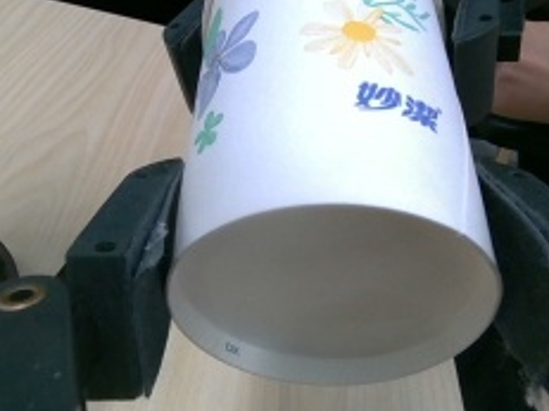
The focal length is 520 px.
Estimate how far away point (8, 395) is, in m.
0.05
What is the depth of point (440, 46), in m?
0.11
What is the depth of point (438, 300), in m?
0.08
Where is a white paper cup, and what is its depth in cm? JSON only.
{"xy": [333, 286], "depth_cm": 8.0}
